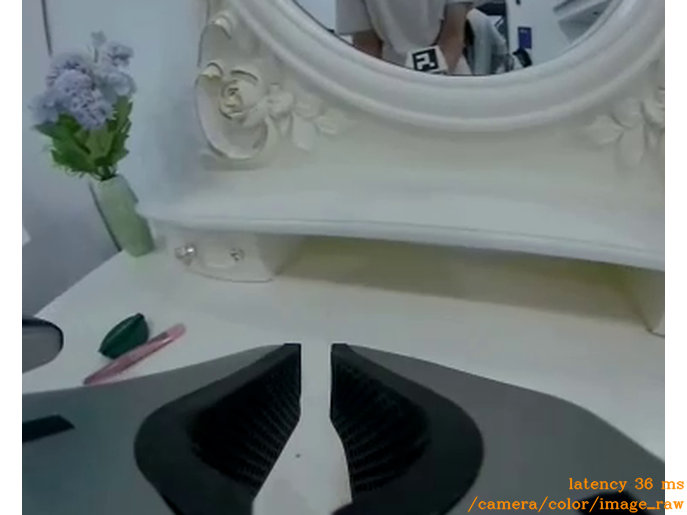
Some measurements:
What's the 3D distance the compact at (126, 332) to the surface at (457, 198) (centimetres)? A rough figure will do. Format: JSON {"value_cm": 33}
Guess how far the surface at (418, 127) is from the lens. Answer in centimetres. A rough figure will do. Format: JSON {"value_cm": 23}
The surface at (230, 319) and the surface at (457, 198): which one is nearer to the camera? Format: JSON {"value": "surface at (457, 198)"}
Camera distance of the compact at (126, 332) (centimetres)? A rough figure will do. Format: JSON {"value_cm": 21}
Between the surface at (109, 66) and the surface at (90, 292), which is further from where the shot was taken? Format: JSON {"value": "surface at (90, 292)"}
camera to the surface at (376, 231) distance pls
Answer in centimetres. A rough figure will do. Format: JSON {"value_cm": 19}
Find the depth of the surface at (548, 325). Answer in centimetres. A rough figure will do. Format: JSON {"value_cm": 20}
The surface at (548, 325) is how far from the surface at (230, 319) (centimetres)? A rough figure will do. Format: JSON {"value_cm": 29}
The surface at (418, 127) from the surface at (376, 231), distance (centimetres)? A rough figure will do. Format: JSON {"value_cm": 12}
